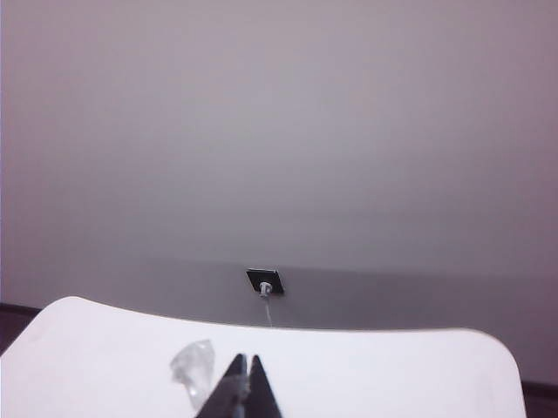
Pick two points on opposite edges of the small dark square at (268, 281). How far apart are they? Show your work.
True size ≈ 8.0 cm
Opposite edges: (250, 281), (280, 281)
Size in the image = 280 − 250 = 30 px
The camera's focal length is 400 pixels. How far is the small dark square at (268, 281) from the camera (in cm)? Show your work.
Distance from the camera = focal length × true size ÷ size in the image = 400 × 8.0 ÷ 30 = 106.7 cm
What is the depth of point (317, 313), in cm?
103.9
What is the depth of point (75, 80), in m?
0.748
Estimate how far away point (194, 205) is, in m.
0.887
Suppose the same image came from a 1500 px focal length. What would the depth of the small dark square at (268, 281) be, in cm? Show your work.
Distance from the camera = focal length × true size ÷ size in the image = 1500 × 8.0 ÷ 30 = 400.0 cm
